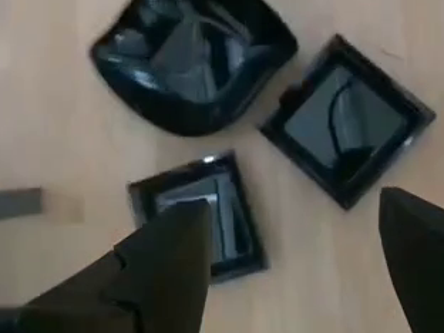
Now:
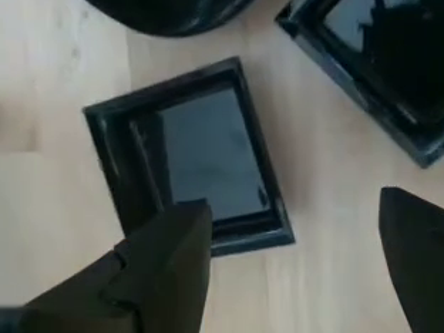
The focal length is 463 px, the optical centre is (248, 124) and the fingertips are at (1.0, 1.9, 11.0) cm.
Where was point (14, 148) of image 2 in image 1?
[64, 221]
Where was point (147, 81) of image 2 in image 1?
[171, 165]
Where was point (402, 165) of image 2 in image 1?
[333, 211]
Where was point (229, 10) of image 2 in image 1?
[226, 121]
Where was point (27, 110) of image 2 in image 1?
[76, 194]
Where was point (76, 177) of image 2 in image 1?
[111, 240]
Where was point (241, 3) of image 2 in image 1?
[233, 117]
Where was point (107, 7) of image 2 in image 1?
[150, 120]
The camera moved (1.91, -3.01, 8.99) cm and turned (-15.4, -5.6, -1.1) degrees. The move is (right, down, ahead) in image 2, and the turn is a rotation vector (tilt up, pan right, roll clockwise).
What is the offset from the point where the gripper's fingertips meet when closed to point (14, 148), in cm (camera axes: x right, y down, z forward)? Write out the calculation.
Match in image 1: (64, 221)
Lens distortion: small
With the camera's turn undone = (64, 221) rotated by (15.4, 5.6, 1.1) degrees = (117, 91)
Shift in x = 117 - 14 = 103 px
Pixels from centre = 117 - 248 = -131 px
Depth = (focal length · move right - pixels from centre · move ahead) / shift = (463 · 1.91 - (-131) · 8.99) / 103 = (884.33 - (-1177.69)) / 103 = 2062.02 / 103 = 20.0 cm
Right of the camera = (x - centre x) · depth / focal length = (14 - 248) · 20.0 / 463 = -10.1 cm
Down from the camera = (y - centre y) · depth / focal length = (148 - 124) · 20.0 / 463 = 1.0 cm
From the fingertips = (right, down, depth) - fingertips = (-10.1, 1.0, 20.0) - (1.0, 1.9, 11.0) = (-11.1, -0.9, 9.0) cm
Would closing now pinch that exact spot? no
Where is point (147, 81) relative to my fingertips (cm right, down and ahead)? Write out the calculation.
Match in image 1: (171, 165)
Lens distortion: small
With the camera's turn undone = (171, 165) rotated by (15.4, 5.6, 1.1) degrees = (217, 39)
Shift in x = 217 - 147 = 70 px
Pixels from centre = 217 - 248 = -31 px
Depth = (focal length · move right - pixels from centre · move ahead) / shift = (463 · 1.91 - (-31) · 8.99) / 70 = (884.33 - (-278.69)) / 70 = 1163.02 / 70 = 16.6 cm
Right of the camera = (x - centre x) · depth / focal length = (147 - 248) · 16.6 / 463 = -3.6 cm
Down from the camera = (y - centre y) · depth / focal length = (81 - 124) · 16.6 / 463 = -1.5 cm
From the fingertips = (right, down, depth) - fingertips = (-3.6, -1.5, 16.6) - (1.0, 1.9, 11.0) = (-4.6, -3.4, 5.6) cm
Would closing now pinch that exact spot? no
